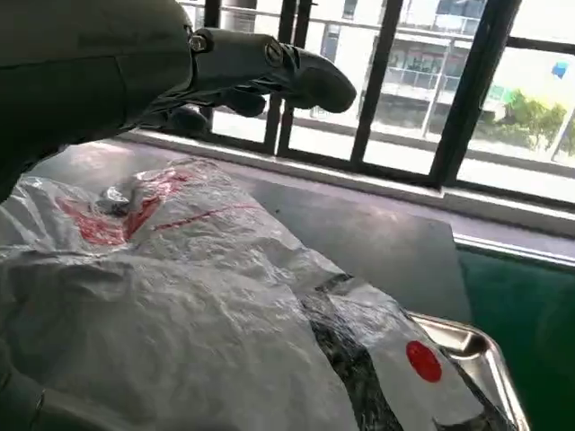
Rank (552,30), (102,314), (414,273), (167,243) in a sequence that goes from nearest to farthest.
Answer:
(102,314)
(167,243)
(414,273)
(552,30)

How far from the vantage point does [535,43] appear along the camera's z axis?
7.232ft

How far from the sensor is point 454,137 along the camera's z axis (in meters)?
2.395

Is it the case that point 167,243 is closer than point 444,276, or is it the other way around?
point 167,243

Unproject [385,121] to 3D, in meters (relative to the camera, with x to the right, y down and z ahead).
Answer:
(0.625, -0.605, 2.535)

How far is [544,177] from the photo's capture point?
8.039 feet

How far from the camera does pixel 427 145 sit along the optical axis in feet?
8.254

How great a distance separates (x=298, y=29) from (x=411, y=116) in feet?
2.940

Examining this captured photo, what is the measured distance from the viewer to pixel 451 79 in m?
2.347

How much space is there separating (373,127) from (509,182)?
0.909 metres

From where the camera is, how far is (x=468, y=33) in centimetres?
224.2

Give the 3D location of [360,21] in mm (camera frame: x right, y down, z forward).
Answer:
(434, -1170, 2347)

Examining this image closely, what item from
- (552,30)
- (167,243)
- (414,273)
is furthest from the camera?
(552,30)

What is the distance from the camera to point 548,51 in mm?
2216

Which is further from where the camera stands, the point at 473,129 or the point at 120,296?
the point at 473,129

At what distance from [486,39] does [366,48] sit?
0.646 meters

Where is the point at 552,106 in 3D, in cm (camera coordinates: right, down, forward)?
(150.5, -62.3, 230.0)

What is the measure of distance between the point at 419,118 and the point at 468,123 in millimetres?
283

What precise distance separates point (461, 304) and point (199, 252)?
352mm

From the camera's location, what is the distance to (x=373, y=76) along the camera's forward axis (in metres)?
2.433

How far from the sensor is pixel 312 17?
7.902 ft

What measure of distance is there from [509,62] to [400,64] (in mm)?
590
